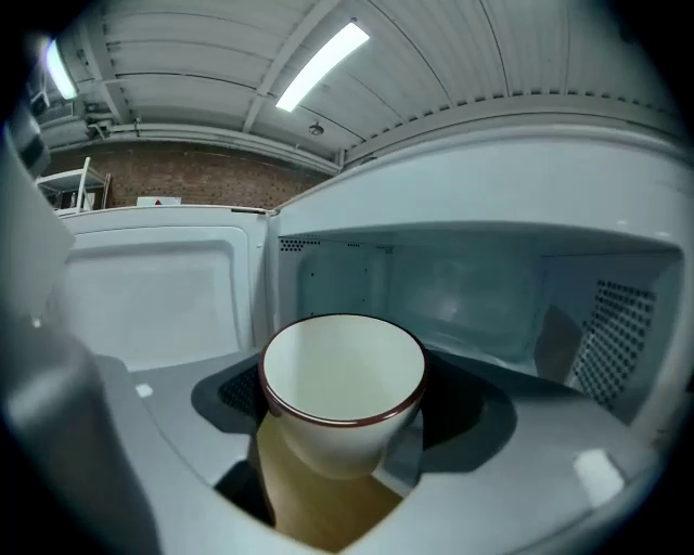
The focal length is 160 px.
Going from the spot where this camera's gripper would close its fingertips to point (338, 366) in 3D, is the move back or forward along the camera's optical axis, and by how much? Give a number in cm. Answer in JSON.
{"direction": "back", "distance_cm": 3.7}

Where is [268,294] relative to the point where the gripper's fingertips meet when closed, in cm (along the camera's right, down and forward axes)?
(-9.1, -3.0, 8.2)

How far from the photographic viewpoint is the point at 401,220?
0.257 ft

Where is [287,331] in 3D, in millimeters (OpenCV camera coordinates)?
(-34, 31, 87)

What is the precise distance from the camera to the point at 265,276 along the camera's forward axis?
0.608ft

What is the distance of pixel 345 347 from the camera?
7.9 centimetres

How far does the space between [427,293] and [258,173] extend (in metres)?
2.800

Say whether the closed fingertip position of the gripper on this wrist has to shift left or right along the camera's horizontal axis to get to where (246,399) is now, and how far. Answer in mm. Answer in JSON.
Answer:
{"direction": "left", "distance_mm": 38}

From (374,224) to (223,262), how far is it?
0.561 feet

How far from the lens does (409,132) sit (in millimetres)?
1898

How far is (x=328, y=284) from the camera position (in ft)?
0.812

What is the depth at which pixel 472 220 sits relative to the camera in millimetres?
56

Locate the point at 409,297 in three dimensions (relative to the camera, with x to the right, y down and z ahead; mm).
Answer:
(135, 49, 349)

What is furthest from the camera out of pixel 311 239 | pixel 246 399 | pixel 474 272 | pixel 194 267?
pixel 474 272

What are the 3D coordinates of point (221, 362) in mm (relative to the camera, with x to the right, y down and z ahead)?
(-159, 110, 162)

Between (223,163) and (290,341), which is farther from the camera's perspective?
(223,163)

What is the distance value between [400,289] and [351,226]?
29.0 centimetres

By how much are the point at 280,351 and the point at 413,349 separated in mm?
66

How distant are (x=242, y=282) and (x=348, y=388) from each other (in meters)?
0.169

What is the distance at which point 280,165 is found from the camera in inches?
88.46

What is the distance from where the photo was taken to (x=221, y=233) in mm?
150

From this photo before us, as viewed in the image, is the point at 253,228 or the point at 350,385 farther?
the point at 253,228

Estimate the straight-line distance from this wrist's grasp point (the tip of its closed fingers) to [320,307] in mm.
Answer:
142

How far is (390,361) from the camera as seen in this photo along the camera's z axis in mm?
70

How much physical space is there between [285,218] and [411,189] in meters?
0.140

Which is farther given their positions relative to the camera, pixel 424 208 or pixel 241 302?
pixel 241 302

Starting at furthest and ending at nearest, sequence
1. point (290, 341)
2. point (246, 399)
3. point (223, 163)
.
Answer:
1. point (223, 163)
2. point (290, 341)
3. point (246, 399)
